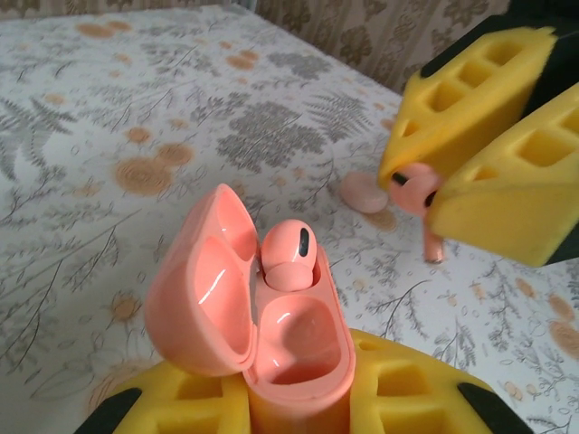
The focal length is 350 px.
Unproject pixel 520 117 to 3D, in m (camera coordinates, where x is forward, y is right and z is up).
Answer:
(0.121, 0.079, 0.035)

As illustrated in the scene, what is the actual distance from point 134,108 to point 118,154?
0.076m

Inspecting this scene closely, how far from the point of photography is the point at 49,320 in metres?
0.190

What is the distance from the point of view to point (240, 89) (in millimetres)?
445

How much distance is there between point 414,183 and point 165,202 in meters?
0.221

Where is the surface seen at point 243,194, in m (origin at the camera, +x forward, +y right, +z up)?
(0.310, -0.043, 0.020)

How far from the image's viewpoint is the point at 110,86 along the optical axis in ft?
1.177

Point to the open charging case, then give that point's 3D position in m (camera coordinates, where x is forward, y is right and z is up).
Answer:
(303,347), at (0.073, 0.002, -0.027)

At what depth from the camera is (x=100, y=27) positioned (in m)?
0.440

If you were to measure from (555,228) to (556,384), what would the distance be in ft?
0.873

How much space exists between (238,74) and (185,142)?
185 millimetres

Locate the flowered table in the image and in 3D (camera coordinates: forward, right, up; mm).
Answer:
[109, 108], at (333, -174, 103)

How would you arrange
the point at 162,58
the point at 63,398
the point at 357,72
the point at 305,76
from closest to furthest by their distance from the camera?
the point at 63,398
the point at 162,58
the point at 305,76
the point at 357,72

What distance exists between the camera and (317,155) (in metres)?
0.395

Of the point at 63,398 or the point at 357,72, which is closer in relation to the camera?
the point at 63,398

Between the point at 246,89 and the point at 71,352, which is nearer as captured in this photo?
the point at 71,352

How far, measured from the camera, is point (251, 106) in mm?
422

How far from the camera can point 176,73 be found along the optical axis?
0.420m

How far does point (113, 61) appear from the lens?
1.286ft
